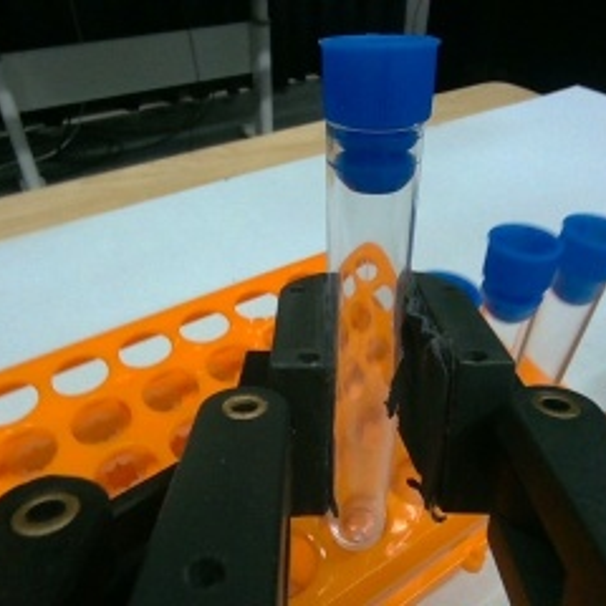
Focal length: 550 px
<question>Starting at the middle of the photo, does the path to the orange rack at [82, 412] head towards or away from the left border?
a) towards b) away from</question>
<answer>a</answer>
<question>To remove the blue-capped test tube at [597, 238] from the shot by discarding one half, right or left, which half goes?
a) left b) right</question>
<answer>b</answer>
